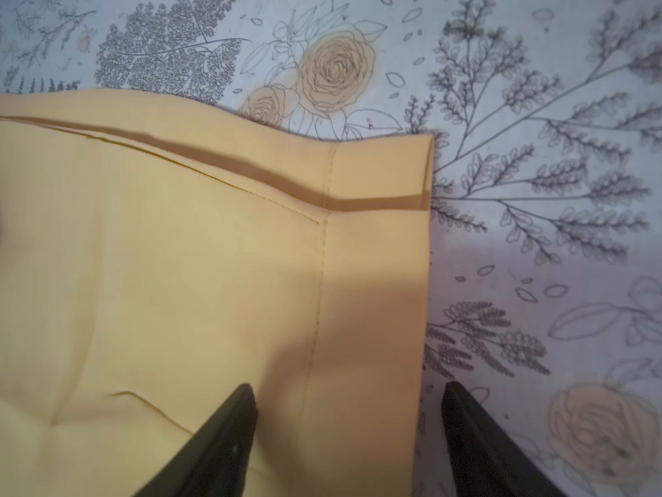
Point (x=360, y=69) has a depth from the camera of 0.124 m.
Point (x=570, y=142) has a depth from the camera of 0.090 m.
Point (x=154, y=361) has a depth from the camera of 0.132 m.
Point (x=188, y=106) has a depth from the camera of 0.156 m.
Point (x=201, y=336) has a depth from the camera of 0.125 m.
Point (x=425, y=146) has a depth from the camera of 0.106 m.
